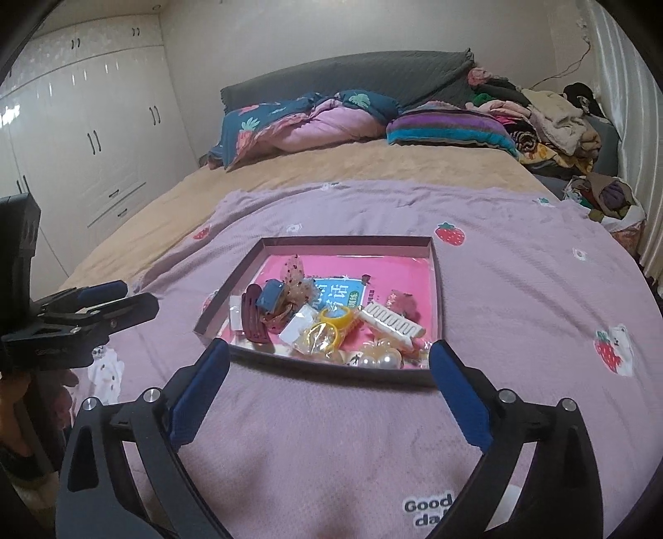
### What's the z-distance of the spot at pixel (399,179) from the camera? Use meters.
0.682 meters.

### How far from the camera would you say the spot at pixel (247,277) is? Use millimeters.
420 millimeters.

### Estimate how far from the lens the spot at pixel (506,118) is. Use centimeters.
100.5 centimeters.

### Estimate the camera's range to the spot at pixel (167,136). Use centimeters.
203.4 centimeters.

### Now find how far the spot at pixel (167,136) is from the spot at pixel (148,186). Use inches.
24.2 inches.

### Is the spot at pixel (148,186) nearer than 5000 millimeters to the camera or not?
Yes.

